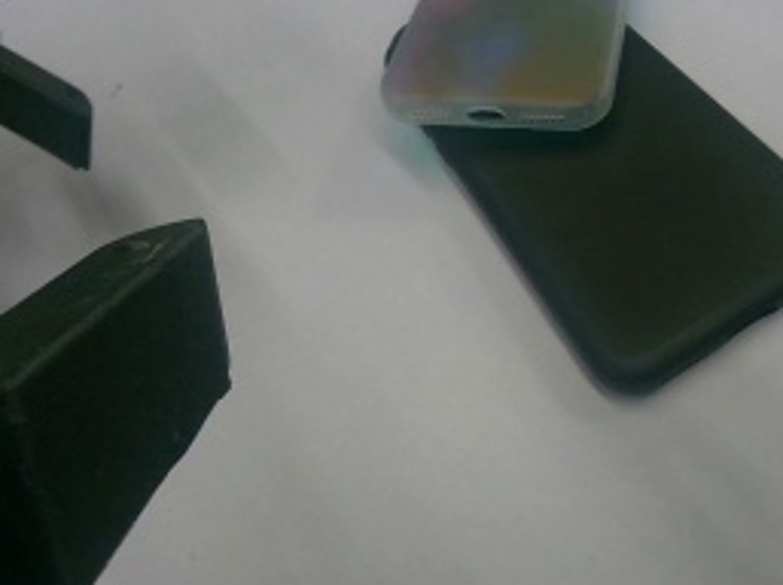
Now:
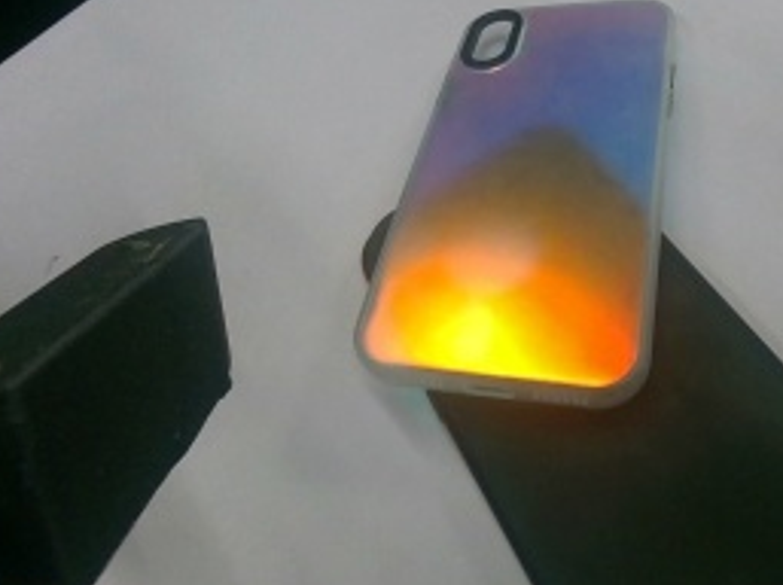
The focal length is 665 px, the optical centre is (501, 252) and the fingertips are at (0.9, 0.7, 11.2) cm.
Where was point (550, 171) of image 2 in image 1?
out of view
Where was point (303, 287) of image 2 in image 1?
[332, 92]
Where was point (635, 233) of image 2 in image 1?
[605, 13]
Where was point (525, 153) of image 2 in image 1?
out of view
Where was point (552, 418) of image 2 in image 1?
[537, 146]
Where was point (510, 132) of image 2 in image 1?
out of view
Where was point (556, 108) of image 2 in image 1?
out of view
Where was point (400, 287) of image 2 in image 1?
[415, 56]
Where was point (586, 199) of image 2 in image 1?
out of view
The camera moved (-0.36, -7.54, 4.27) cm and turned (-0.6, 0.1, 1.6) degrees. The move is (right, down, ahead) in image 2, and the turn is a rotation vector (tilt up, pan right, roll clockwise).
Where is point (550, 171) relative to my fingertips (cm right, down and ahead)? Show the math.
In image 1: out of view, so can't triangulate
Depth ≈ 18.7 cm
Right of the camera = (x − centre x) × depth / focal length = (550 − 501) × 18.7 / 665 = 1.4 cm
Down from the camera = (y − centre y) × depth / focal length = (171 − 252) × 18.7 / 665 = -2.3 cm
From the fingertips = (right, down, depth) − fingertips = (1.4, -2.3, 18.7) − (0.9, 0.7, 11.2) = (0.5, -3.0, 7.5) cm
Between the fingers? no
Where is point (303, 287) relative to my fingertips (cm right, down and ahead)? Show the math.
In image 1: (332, 92)
Lens distortion: small
With the camera's turn undone = (332, 92) rotated by (0.6, -0.1, -1.6) degrees = (326, 89)
Shift in y = 89 − 287 = -198 px
Pixels from centre = 89 − 252 = -163 px
Depth = (focal length × move down − pixels from centre × move ahead) / shift = (665 × (-7.54) − (-163) × 4.27) / (-198) = (-5014.1 − (-696.01)) / (-198) = -4318.09 / (-198) = 21.8 cm
Right of the camera = (x − centre x) × depth / focal length = (303 − 501) × 21.8 / 665 = -6.5 cm
Down from the camera = (y − centre y) × depth / focal length = (287 − 252) × 21.8 / 665 = 1.1 cm
From the fingertips = (right, down, depth) − fingertips = (-6.5, 1.1, 21.8) − (0.9, 0.7, 11.2) = (-7.4, 0.4, 10.6) cm
Between the fingers? no
